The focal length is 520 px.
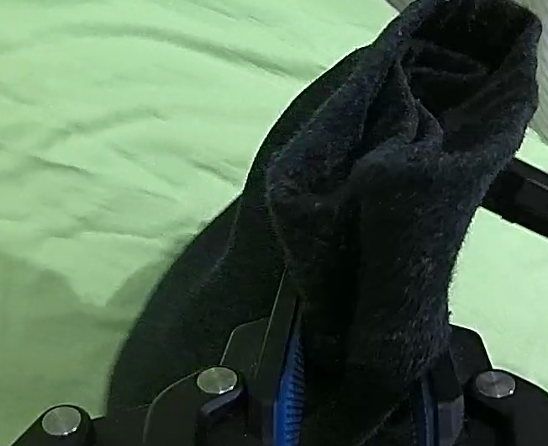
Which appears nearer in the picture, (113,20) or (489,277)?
(113,20)

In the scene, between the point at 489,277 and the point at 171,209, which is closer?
the point at 171,209

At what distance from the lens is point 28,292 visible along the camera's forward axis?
0.254m

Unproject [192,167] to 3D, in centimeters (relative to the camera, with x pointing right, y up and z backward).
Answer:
(-5.5, 3.6, -35.0)

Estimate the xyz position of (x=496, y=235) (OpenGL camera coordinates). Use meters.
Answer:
(0.264, -0.020, -0.584)

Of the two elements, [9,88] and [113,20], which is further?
[113,20]

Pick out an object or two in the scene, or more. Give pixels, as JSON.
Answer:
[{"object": "black fleecy pants", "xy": [401, 191]}]

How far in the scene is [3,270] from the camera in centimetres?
24.8

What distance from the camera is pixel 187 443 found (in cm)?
7.1

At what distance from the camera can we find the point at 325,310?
100 millimetres

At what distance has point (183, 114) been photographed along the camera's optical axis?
1.168 ft

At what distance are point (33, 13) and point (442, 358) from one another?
31.6 cm

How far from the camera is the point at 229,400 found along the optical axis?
0.082 meters

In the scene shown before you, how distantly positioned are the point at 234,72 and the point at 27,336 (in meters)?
0.251

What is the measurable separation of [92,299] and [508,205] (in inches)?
8.62

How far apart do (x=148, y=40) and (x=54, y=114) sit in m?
0.096

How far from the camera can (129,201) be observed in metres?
0.311

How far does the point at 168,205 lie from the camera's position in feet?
1.084
